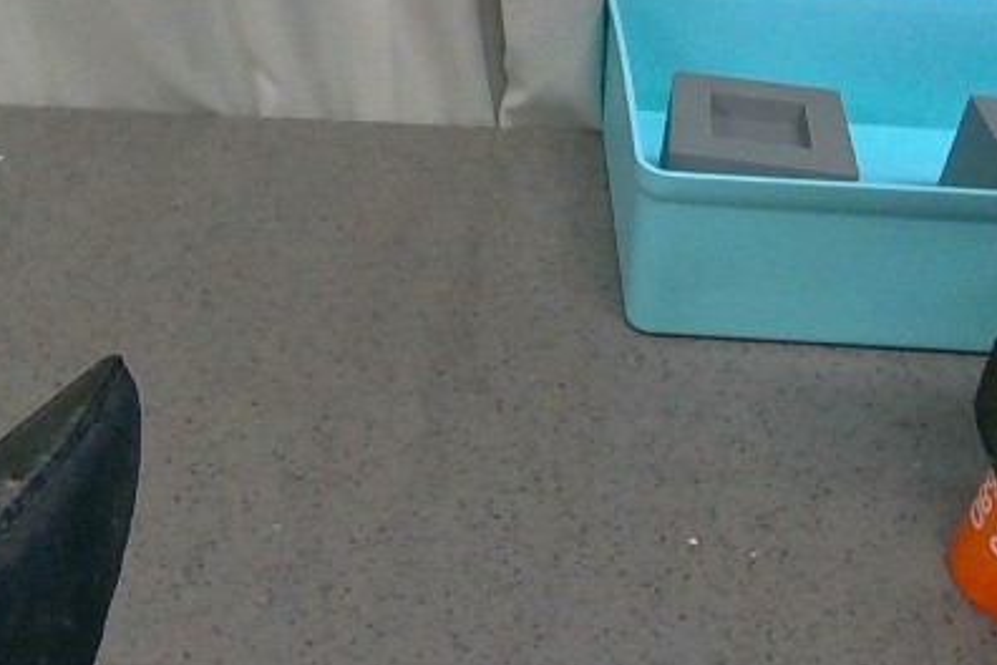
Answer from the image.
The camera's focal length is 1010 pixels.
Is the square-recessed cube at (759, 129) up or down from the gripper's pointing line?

Move down.

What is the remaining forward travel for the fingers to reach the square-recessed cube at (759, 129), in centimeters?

39.0 centimeters.

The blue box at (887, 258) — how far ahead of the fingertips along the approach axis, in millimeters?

About 306 millimeters, forward only.

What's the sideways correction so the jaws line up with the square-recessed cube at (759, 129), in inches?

Approximately 5.9 inches right.

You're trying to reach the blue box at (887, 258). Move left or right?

My answer: right.

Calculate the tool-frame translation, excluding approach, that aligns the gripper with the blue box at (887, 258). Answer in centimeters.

It's 19.1 centimeters right and 18.8 centimeters down in the gripper's frame.

